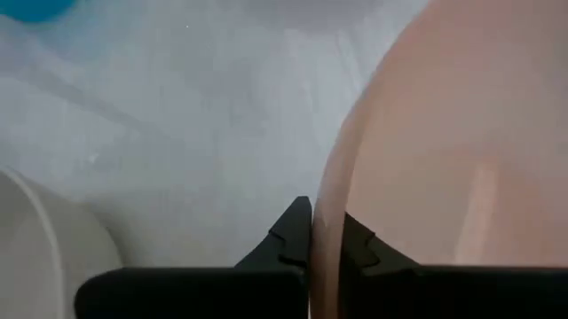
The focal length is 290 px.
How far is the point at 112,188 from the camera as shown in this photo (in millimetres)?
191

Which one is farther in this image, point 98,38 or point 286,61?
point 98,38

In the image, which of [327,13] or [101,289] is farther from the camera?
[327,13]

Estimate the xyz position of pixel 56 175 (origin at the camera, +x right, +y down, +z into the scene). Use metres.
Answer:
(-0.165, 0.011, 0.205)

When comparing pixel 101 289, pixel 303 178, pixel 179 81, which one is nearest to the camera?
pixel 101 289

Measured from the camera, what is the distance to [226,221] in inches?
6.53

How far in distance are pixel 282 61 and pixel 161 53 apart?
96mm

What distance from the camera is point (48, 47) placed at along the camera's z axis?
0.810ft

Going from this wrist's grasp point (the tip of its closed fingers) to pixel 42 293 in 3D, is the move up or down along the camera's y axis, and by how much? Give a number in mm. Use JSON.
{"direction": "down", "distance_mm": 67}

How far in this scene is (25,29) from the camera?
26.1 cm

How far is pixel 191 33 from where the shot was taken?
21.3 cm

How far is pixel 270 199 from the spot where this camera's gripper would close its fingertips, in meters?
0.06

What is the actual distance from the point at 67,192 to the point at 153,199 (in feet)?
0.23

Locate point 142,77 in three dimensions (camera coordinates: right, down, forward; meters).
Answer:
(-0.106, -0.062, 0.212)

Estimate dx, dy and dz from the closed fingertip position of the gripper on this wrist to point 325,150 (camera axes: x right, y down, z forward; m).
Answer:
(0.012, -0.025, 0.056)

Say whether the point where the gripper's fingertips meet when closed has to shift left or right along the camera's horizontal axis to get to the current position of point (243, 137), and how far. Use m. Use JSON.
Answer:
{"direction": "left", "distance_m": 0.036}

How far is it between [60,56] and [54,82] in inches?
1.00

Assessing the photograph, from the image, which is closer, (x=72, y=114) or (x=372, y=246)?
(x=372, y=246)

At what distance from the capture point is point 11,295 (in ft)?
0.61

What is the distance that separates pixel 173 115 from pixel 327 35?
4.55 inches

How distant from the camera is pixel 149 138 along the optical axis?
195mm

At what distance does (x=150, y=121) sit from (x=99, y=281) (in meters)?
0.18

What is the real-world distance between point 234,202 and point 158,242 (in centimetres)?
5.3

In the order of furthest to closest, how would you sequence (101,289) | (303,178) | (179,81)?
(179,81) → (303,178) → (101,289)

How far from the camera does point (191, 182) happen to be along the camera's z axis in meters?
0.18

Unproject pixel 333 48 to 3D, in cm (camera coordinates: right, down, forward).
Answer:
(3.0, -7.1, 18.2)

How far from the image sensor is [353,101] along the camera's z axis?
169 millimetres
